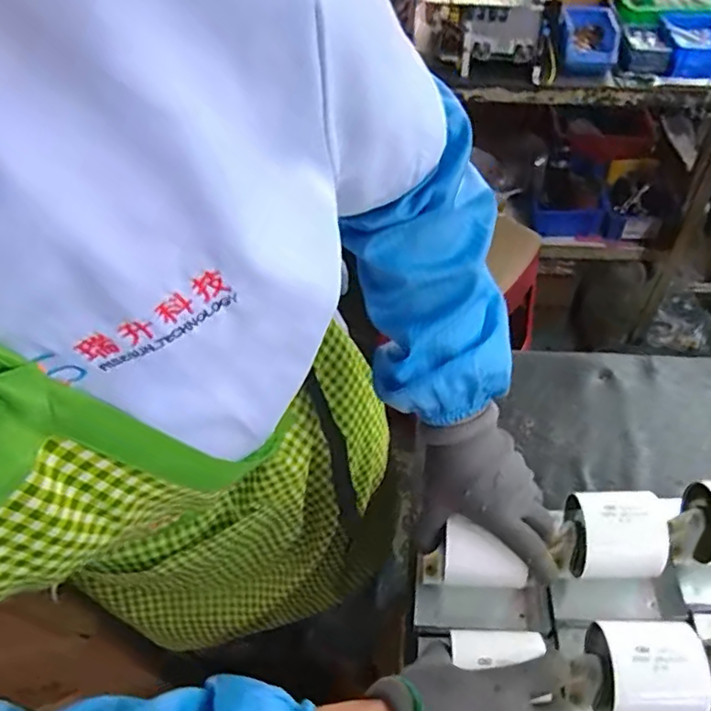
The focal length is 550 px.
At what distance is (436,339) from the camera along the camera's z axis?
15.71 inches

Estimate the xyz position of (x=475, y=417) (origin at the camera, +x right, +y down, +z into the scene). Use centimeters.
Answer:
(9.5, 5.0, 41.5)

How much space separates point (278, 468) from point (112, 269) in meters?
0.30

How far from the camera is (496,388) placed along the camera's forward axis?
401 mm

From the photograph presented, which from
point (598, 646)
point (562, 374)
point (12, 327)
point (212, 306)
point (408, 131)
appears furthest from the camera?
point (562, 374)

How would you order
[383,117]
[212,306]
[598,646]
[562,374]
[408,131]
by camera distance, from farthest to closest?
[562,374] → [598,646] → [408,131] → [383,117] → [212,306]

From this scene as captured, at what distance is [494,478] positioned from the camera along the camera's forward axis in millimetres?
414

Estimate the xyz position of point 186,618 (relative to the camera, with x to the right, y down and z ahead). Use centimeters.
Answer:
(-19.6, 31.2, 63.0)

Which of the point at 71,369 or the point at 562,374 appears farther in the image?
the point at 562,374

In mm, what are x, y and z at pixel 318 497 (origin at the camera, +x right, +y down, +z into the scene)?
(-36, 148, 547)

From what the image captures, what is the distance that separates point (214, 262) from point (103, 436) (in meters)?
0.09

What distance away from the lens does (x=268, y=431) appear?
0.29 meters

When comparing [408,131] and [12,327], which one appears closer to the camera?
[12,327]

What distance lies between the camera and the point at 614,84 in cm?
130.6

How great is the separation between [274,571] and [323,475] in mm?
157

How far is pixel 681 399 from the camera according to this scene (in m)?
0.64

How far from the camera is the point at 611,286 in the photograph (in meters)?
1.99

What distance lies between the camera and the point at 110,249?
18.3 cm

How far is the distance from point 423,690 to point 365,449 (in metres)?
0.28

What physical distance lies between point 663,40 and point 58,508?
1.59 meters

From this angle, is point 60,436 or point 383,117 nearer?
point 60,436

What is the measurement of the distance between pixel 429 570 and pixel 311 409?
190 millimetres

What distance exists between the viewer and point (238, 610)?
624 millimetres
